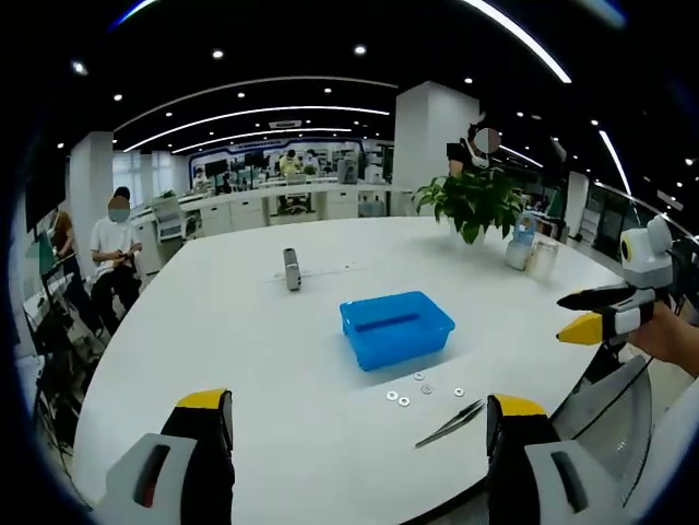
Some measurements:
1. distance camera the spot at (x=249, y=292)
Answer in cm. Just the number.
53
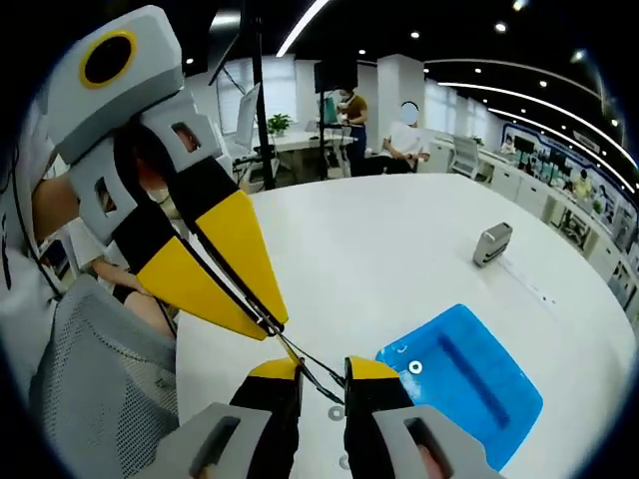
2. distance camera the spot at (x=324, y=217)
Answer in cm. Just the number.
48
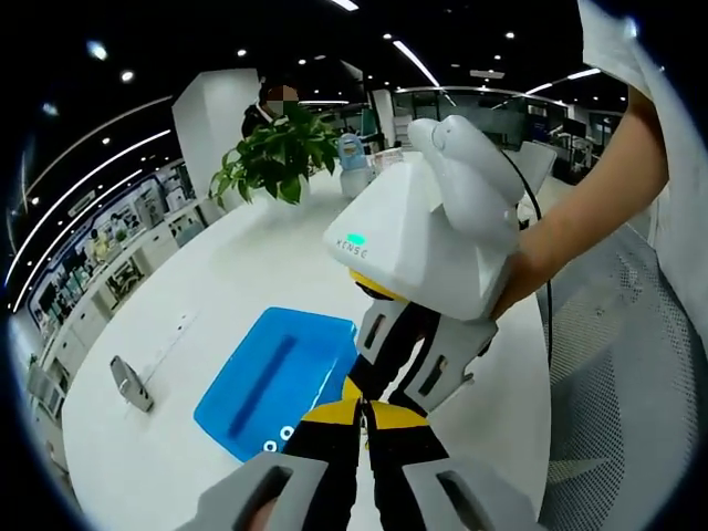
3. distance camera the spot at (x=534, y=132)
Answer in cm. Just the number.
351
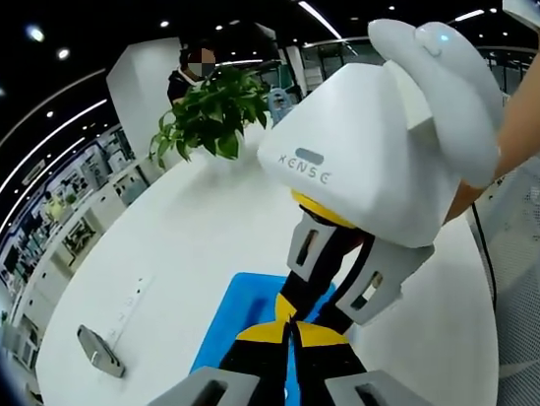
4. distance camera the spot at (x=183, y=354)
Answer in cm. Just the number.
22
